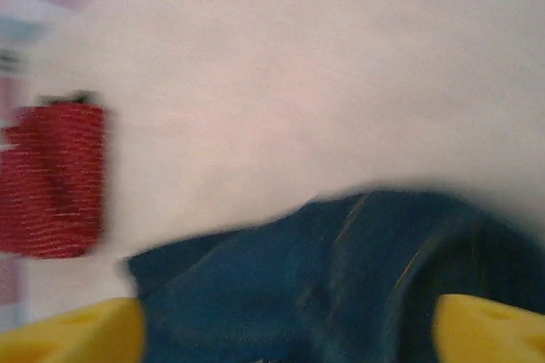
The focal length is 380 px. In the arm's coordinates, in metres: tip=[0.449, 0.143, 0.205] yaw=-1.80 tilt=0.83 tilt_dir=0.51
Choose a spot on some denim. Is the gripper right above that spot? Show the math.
Denim: at (307, 307)
Going straight down, the gripper lands at: (443, 261)
Gap right in the picture ≈ -0.085 m
Gap up in the picture ≈ -0.033 m
Picture right, in the arm's axes = (cos(yaw), sin(yaw)) = (cos(-1.80), sin(-1.80)) = (-0.227, -0.974)
Picture up, in the arm's axes = (-sin(yaw), cos(yaw)) = (0.974, -0.227)
Move = gap right × picture right + gap up × picture up = -0.085 × (-0.227, -0.974) + (-0.033) × (0.974, -0.227) = (-0.013, 0.090) m
Goal = tip + move = (0.449, 0.143) + (-0.013, 0.090) = (0.436, 0.233) m
Length of the move = √((-0.013)² + 0.090²) = 0.091 m
Lined up (within 0.02 m)? 0.091 ≥ 0.02, so no
